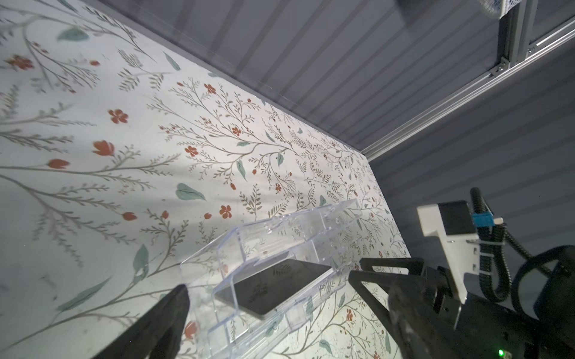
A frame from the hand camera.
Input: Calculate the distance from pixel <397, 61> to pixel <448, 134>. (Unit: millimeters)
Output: 331mm
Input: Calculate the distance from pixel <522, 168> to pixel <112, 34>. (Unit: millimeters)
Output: 873mm
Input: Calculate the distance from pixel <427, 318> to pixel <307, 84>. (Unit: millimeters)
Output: 473mm
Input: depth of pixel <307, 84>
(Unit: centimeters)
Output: 47.1cm from the camera.
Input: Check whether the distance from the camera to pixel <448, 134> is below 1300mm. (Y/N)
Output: Y
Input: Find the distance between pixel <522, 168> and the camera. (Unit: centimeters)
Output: I'd say 51.8cm.
